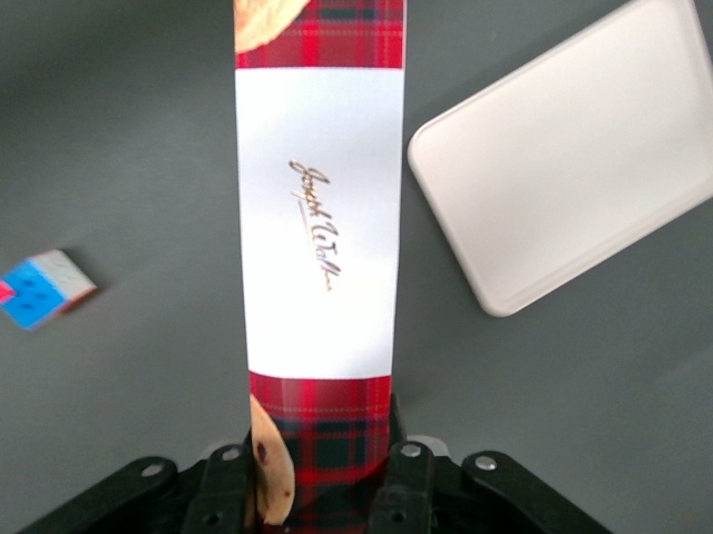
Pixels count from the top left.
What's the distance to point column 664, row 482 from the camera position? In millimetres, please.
583 mm
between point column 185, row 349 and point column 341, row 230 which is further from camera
point column 185, row 349
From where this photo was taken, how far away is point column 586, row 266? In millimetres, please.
527 mm
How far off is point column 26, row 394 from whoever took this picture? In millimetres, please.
506 mm
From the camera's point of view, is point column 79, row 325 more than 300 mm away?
yes
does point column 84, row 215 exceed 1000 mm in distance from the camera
no
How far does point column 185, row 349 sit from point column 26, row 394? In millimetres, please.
191 mm
